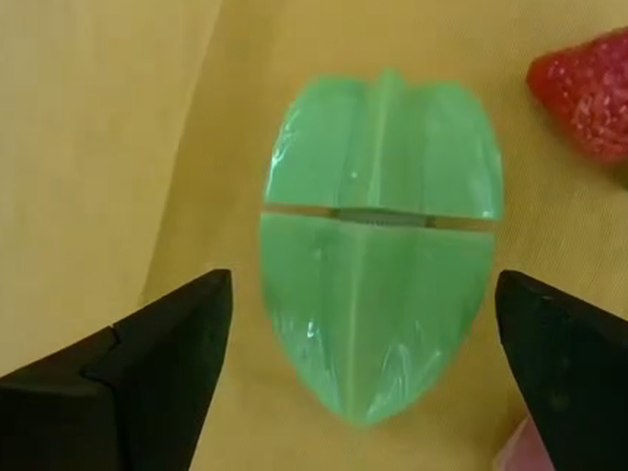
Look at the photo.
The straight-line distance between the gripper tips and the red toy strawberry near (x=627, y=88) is 7.0 centimetres.
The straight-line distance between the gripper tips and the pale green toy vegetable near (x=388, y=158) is 3.3 centimetres.
